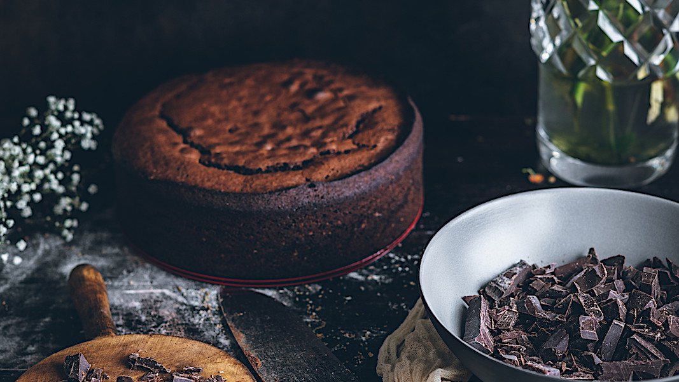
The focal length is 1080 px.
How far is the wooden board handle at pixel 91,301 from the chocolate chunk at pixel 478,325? About 263 mm apart.
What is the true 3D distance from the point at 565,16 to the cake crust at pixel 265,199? They're about 254 mm apart.
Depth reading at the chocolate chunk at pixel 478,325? Around 643 mm.
